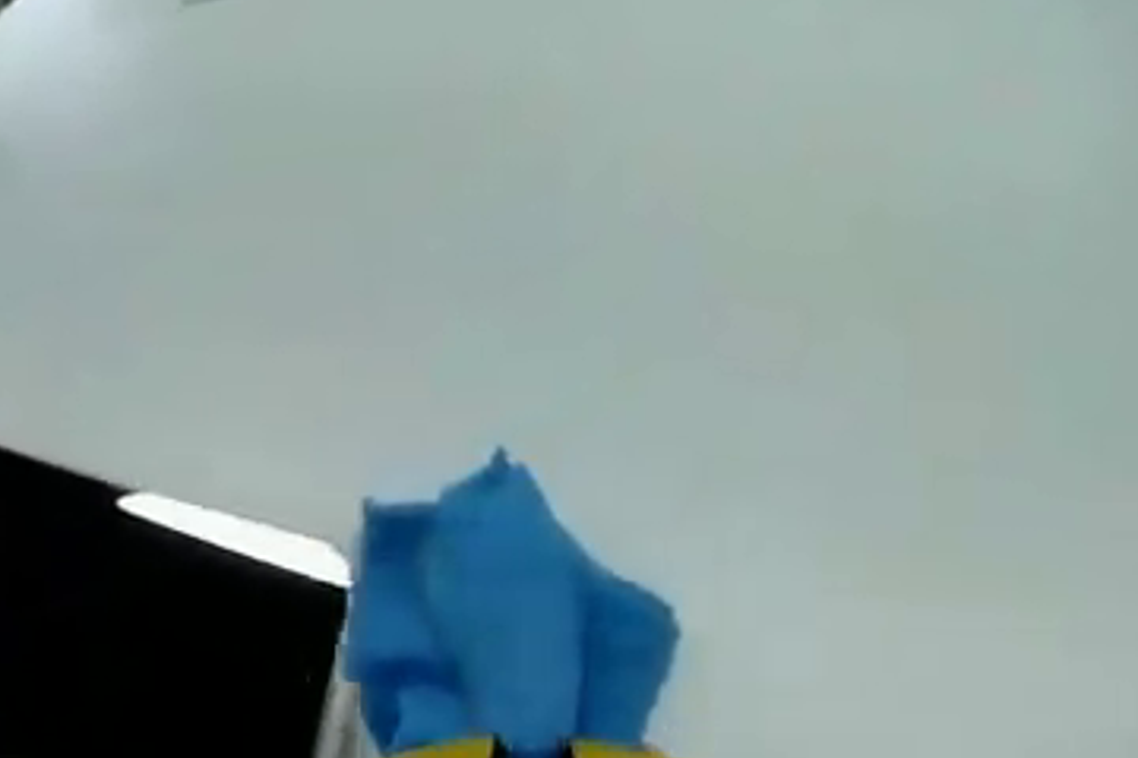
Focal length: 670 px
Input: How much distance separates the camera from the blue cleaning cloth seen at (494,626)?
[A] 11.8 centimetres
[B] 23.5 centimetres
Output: [A]
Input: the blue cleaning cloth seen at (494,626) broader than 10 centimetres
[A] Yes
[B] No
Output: [B]
